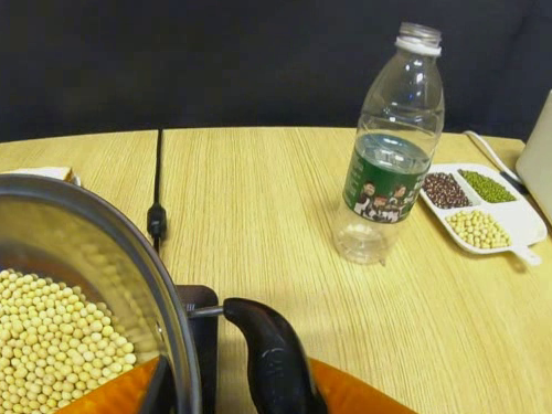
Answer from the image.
Find the depth of pixel (377,402).
Answer: Roughly 104mm.
Pixel (156,393) to pixel (329,213), how far?
Answer: Roughly 314mm.
depth of pixel (329,213)
Answer: Roughly 395mm.
Pixel (72,412) — depth?
Answer: Roughly 86mm.
From pixel (72,412), how far is pixel (377,402)?
Answer: Roughly 102mm.
What depth does the camera see pixel (400,151) at?
Answer: Roughly 245mm.
Which is further into the scene, pixel (156,393) or pixel (51,186)?
Answer: Pixel (51,186).
If I'm looking through this camera, how far away is pixel (159,384)?
Answer: Roughly 110mm.
